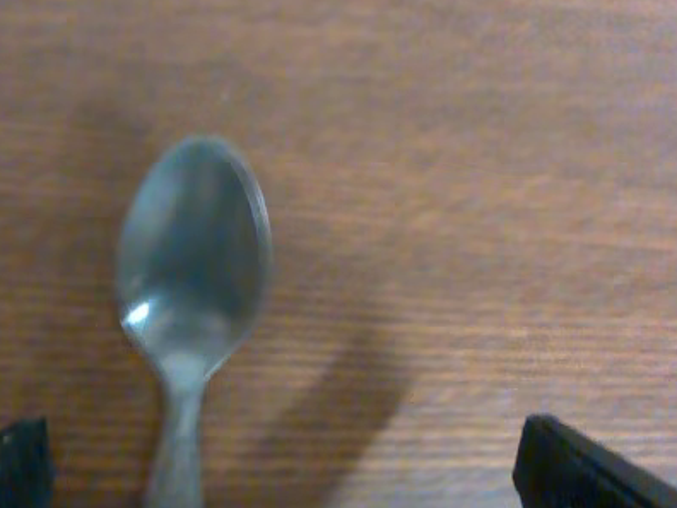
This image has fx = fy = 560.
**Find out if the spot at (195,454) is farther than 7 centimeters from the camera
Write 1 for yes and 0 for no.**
1

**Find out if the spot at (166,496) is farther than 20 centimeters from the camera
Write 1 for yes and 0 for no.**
0

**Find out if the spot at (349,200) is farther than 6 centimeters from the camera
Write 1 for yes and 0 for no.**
1

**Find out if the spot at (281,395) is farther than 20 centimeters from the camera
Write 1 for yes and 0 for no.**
0

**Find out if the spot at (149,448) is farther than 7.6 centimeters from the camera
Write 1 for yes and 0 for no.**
1

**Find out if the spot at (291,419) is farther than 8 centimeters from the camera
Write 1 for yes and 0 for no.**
1

